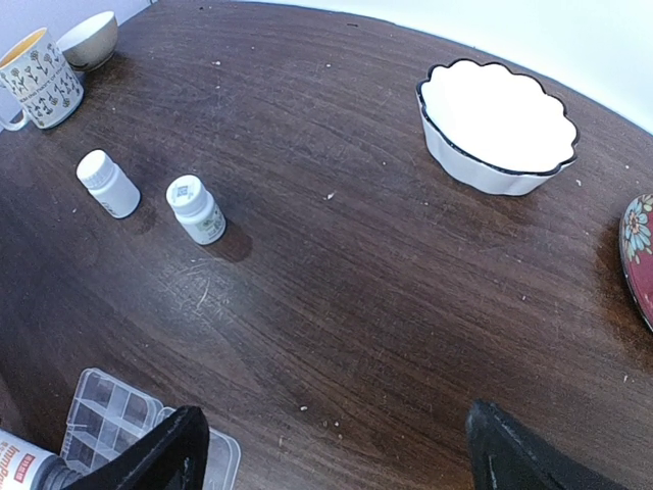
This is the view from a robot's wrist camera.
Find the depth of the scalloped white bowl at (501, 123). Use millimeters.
273
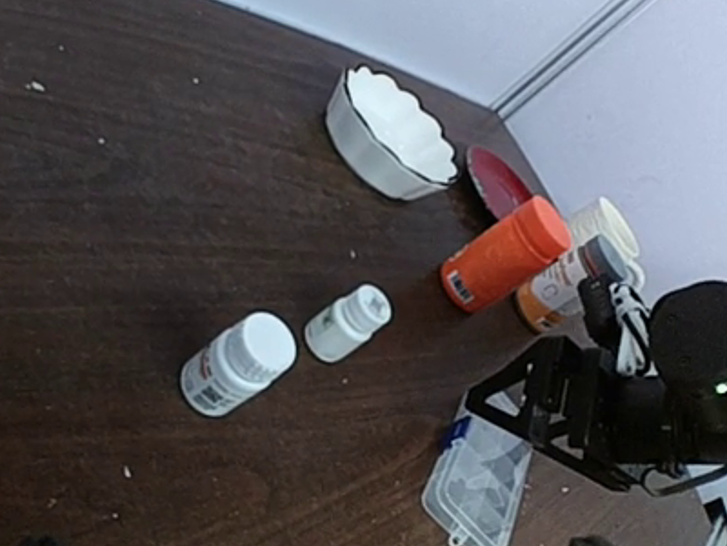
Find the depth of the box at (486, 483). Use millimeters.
388
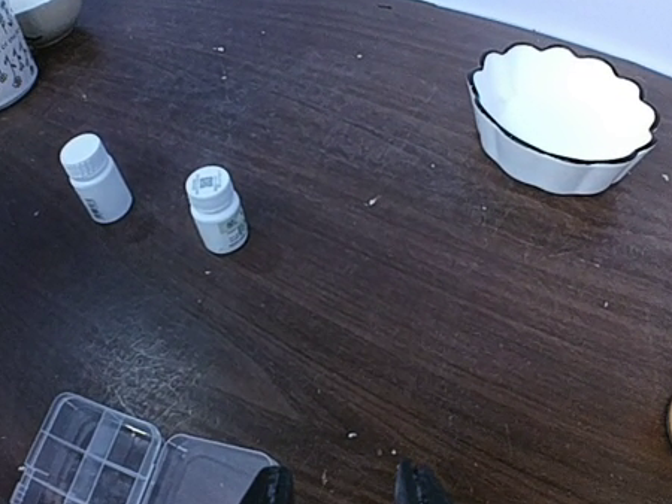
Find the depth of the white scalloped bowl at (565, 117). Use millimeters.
353
